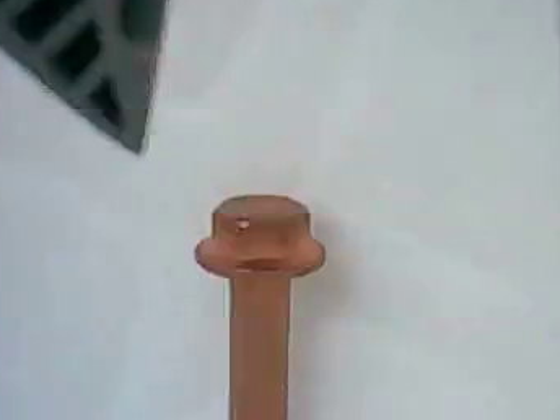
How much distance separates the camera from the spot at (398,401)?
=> About 222 millimetres from the camera.
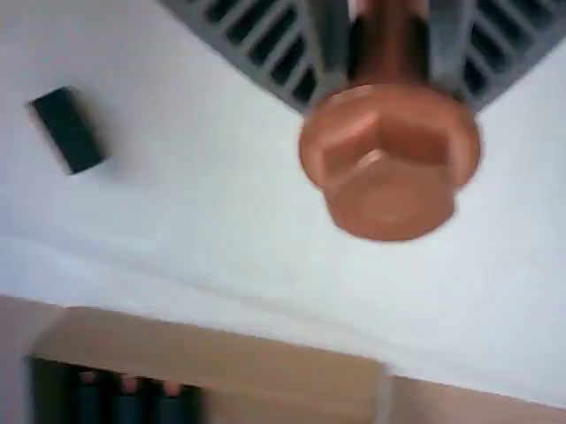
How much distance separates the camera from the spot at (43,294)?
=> About 301 millimetres from the camera.
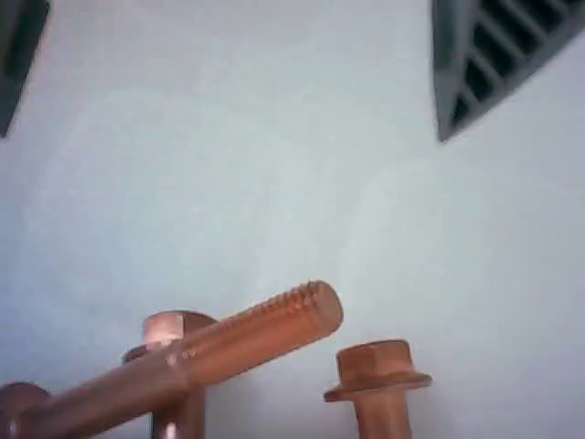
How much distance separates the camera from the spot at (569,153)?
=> About 194 millimetres from the camera.
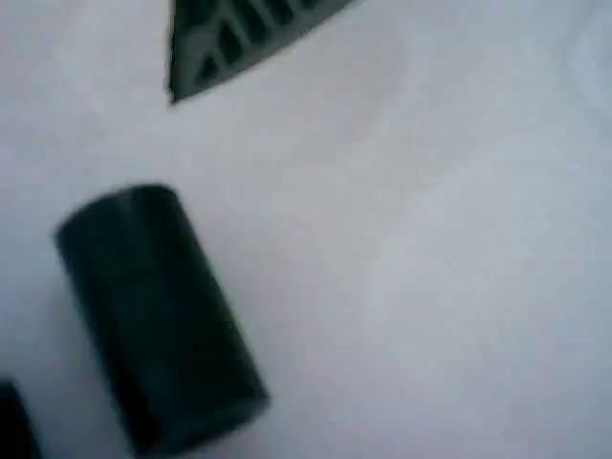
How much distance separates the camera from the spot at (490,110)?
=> About 147 millimetres from the camera.
